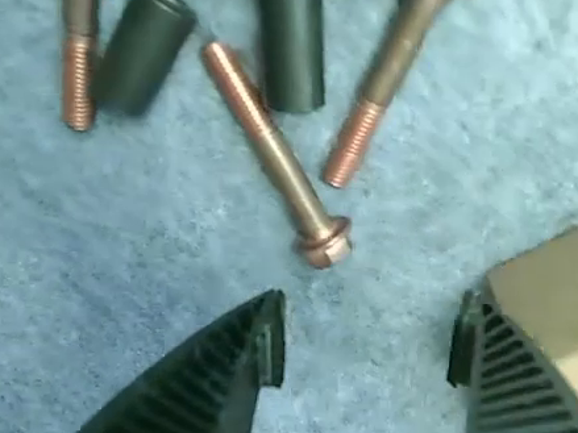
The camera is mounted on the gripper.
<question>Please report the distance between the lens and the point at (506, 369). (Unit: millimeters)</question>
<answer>98 mm</answer>
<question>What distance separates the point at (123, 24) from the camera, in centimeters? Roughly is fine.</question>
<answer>16 cm</answer>
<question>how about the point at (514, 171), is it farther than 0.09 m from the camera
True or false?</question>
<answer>True</answer>
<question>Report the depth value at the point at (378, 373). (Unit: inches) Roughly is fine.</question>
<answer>9 in</answer>
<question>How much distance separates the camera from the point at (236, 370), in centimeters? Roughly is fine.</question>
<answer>10 cm</answer>
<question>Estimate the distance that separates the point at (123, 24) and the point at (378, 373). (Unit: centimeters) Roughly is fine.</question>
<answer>15 cm</answer>
